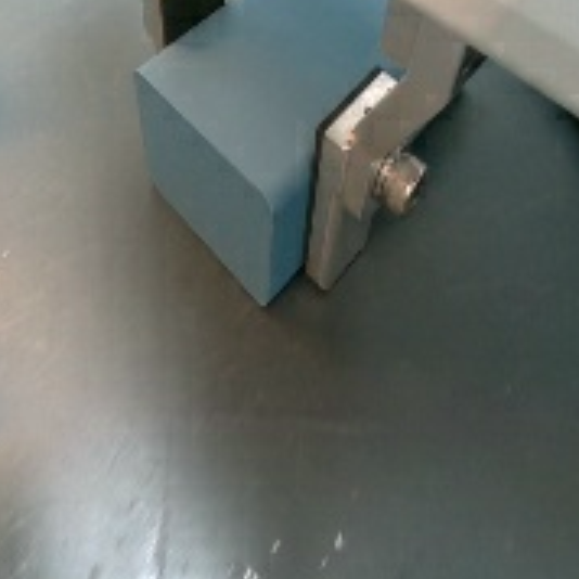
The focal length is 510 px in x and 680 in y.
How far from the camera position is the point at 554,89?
0.068 m

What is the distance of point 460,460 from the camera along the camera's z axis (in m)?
0.122

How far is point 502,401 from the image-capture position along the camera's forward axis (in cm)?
12.9

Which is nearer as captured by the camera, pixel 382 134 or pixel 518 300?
pixel 382 134

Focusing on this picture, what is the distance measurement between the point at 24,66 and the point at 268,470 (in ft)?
0.443

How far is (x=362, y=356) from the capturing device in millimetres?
131

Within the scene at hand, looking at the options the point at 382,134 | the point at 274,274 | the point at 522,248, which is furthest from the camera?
the point at 522,248

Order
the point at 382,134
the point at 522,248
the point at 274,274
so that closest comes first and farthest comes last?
the point at 382,134 < the point at 274,274 < the point at 522,248

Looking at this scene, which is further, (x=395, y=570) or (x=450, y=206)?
(x=450, y=206)

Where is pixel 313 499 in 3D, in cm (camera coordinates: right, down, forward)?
(0.5, 3.5, 11.5)

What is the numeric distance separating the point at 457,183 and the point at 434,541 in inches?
3.20

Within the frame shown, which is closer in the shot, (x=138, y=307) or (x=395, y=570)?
(x=395, y=570)

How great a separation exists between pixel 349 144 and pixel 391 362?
0.044 metres

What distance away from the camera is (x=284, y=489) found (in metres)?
0.115

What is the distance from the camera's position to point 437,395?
128 mm

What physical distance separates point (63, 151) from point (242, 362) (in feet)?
0.259

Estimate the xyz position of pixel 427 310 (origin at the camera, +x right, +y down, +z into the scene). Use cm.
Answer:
(3.6, 0.4, 13.9)

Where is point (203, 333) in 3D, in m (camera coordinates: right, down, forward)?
(-0.022, 0.008, 0.130)

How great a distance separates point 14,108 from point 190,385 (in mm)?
98

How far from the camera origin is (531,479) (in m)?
0.121

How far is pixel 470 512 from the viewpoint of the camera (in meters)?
0.117

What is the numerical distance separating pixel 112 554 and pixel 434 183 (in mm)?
117

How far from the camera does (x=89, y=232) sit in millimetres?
140
